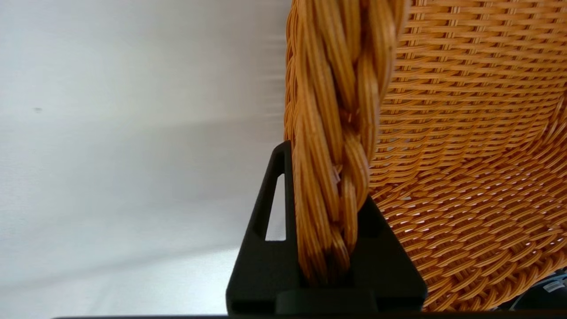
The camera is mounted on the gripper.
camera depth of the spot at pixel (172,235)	0.20 metres
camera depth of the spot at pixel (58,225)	0.17 metres
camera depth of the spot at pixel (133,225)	0.18 metres
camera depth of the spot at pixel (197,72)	0.14 metres
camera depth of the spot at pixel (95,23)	0.12 metres
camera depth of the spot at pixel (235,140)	0.17 metres
